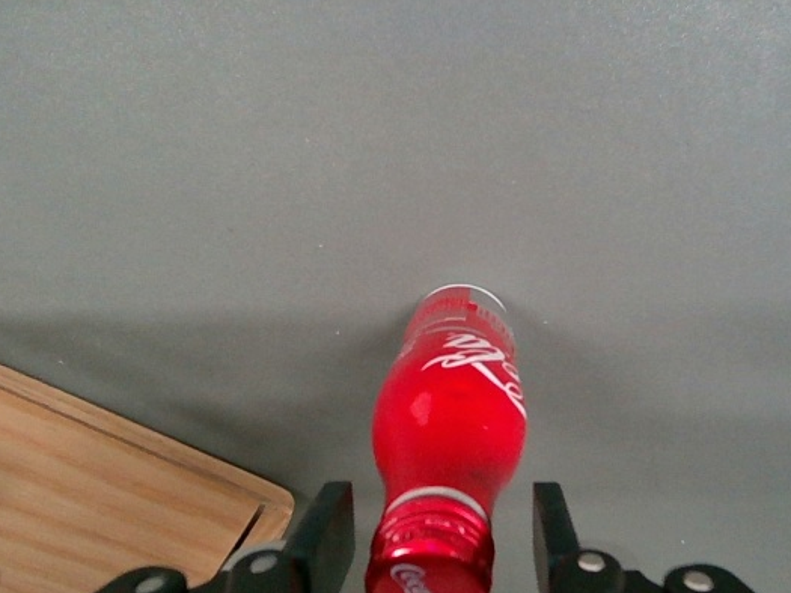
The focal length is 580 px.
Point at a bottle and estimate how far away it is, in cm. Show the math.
Location: (449, 416)
Endpoints: (373, 448), (509, 479)
Apparent span = sqrt((509 - 373)^2 + (479 - 448)^2) = 139 px
Real span: about 4.2 cm
Depth = focal length * real span / apparent span = 580 * 4.2 / 139 = 17.5 cm
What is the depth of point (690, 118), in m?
0.27
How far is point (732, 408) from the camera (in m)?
0.31
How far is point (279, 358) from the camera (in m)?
0.30
